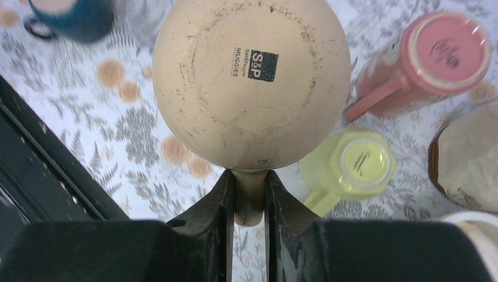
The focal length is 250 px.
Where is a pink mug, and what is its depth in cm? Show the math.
Position in the image: (431, 64)
Edge pixels: (401, 36), (426, 104)
Apparent size = √((426 − 401)² + (104 − 36)²) = 72 px
True size ≈ 7.6 cm
Distance from the camera = focal length × true size ÷ apparent size = 250 × 7.6 ÷ 72 = 26.4 cm
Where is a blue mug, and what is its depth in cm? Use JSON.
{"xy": [78, 20], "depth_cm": 31.5}
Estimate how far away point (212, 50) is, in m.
0.093
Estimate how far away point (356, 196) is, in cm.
24.1
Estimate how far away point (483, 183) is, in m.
0.265
